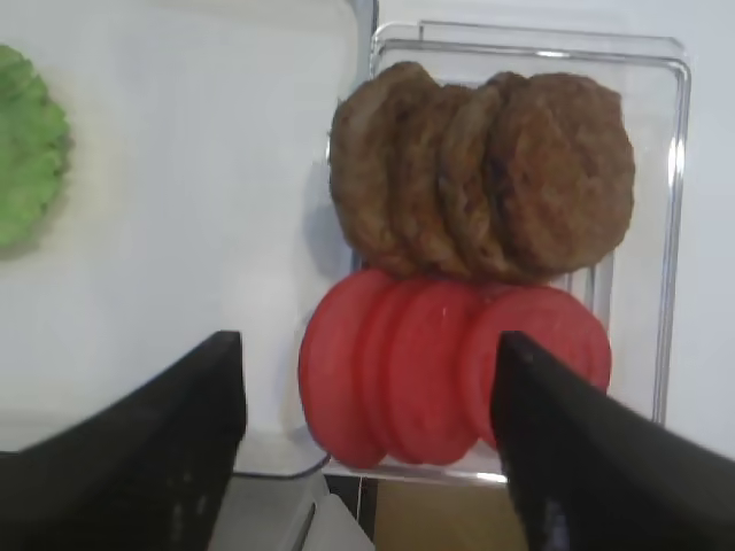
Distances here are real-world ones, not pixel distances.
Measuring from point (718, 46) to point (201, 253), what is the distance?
0.28 m

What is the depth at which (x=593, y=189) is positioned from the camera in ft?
0.82

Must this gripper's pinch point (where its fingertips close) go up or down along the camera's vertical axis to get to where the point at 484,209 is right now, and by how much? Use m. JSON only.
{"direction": "up", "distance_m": 0.045}

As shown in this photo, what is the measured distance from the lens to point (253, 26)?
289mm

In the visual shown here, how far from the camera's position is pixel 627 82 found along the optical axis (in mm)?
246

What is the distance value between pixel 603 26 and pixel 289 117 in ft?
0.54

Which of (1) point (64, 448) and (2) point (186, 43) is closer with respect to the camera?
(1) point (64, 448)

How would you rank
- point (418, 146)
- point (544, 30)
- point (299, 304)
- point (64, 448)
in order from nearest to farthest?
point (64, 448)
point (418, 146)
point (544, 30)
point (299, 304)

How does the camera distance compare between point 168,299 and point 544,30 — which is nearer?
point 544,30

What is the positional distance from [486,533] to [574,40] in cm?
26.6

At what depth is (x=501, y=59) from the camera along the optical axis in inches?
9.38

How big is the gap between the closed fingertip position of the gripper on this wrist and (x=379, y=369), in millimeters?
101

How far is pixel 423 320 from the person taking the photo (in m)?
0.23

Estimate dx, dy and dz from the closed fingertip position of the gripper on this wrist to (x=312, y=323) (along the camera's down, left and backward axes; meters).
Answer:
(-0.001, 0.021, -0.089)

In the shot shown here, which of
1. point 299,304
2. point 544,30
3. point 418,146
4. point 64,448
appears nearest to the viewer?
point 64,448

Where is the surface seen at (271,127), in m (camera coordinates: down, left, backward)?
(-0.067, 0.051, -0.287)

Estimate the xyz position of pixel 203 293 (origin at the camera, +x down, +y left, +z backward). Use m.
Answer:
(0.018, 0.085, -0.286)

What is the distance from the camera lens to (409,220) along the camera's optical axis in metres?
0.22

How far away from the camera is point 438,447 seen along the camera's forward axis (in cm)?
23.5

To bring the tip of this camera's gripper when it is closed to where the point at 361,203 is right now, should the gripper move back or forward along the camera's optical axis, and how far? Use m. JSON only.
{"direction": "forward", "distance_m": 0.094}

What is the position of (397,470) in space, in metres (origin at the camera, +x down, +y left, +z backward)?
(0.089, -0.011, -0.237)

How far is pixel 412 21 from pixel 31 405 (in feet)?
0.86

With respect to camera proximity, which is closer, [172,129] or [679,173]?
[679,173]

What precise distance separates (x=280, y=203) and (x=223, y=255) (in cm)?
3.9

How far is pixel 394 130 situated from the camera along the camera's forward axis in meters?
0.22

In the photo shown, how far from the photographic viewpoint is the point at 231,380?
11.1 cm

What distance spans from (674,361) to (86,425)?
0.28 metres
